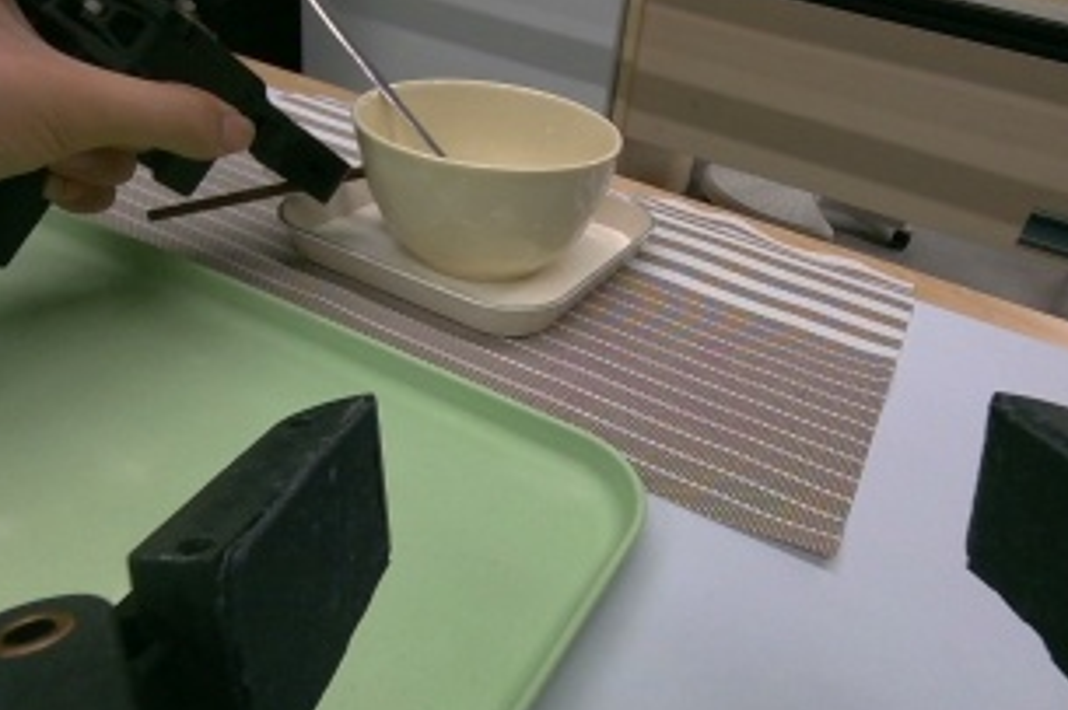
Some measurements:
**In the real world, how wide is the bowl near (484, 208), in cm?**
10.2

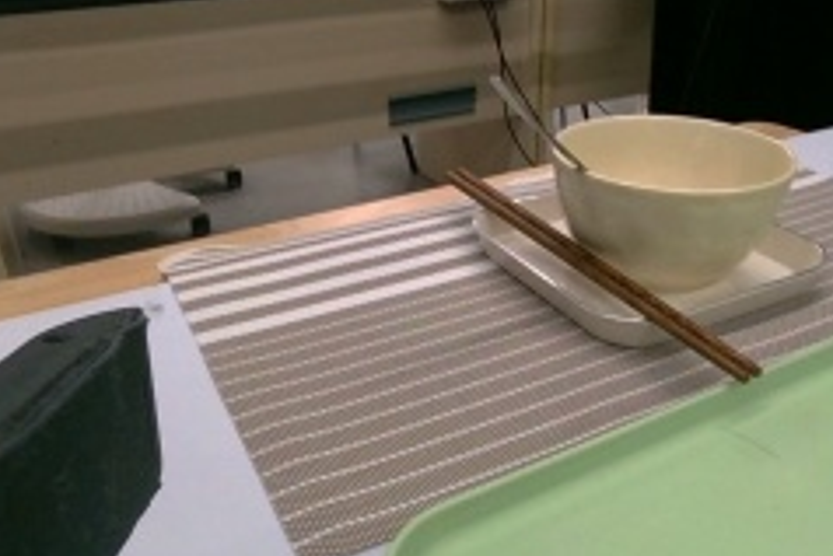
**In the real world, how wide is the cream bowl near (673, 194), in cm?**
10.0

